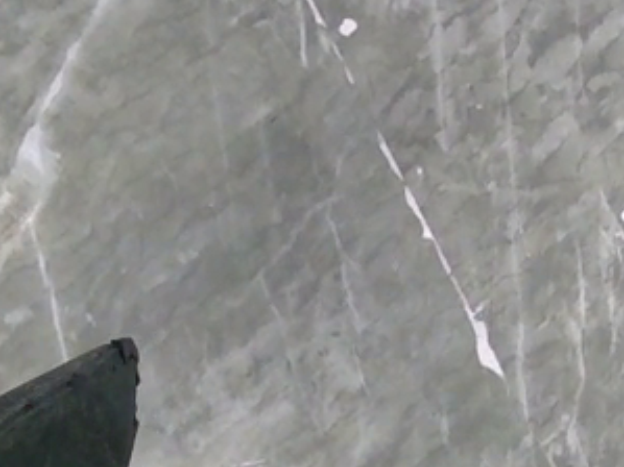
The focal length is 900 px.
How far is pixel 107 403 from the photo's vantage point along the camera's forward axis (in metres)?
0.14

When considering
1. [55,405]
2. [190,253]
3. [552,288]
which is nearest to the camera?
[55,405]

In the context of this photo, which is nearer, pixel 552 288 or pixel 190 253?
pixel 190 253

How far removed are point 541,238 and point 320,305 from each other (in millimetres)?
97

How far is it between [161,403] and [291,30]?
14.5cm

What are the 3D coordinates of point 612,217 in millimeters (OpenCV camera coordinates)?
(129, -7, 373)

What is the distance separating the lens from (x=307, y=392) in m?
0.34

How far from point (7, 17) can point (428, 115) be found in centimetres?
15.3

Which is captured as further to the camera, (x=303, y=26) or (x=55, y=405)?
(x=303, y=26)

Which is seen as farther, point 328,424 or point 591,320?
point 591,320

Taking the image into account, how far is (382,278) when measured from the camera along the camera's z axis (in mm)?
350

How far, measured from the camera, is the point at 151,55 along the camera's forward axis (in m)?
0.33

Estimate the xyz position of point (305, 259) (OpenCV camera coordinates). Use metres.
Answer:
(-0.001, 0.010, 0.344)

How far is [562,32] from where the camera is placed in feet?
1.20

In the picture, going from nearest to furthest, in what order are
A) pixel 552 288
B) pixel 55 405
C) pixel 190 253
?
pixel 55 405
pixel 190 253
pixel 552 288

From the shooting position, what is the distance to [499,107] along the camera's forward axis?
14.22 inches

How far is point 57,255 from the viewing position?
1.064 feet

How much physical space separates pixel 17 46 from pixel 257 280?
0.11m

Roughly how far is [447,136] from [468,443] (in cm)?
12.4

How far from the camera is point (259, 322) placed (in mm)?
340

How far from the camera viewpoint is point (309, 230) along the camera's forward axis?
0.34m

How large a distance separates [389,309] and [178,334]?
80mm

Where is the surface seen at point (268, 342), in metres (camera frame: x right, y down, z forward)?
(-0.015, 0.041, 0.341)
